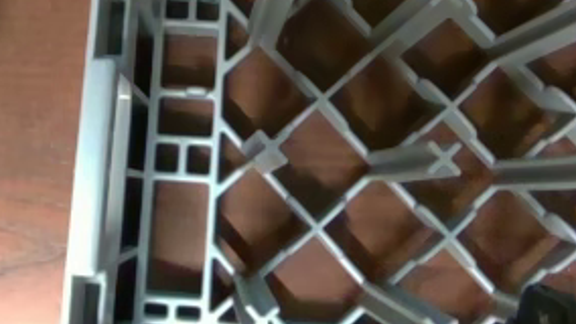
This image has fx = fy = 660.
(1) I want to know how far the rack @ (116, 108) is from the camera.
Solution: about 199 millimetres
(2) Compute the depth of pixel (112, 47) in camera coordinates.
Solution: about 201 millimetres
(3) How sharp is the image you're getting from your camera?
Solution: The image is somewhat soft and blurry, with little fine detail.
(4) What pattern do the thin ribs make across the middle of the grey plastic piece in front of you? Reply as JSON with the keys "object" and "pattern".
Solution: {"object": "grey plastic piece", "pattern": "diagonal criss-cross lattice"}
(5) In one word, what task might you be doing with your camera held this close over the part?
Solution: Inspection
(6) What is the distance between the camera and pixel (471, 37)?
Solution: about 307 millimetres
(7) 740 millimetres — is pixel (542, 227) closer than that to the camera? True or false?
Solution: true
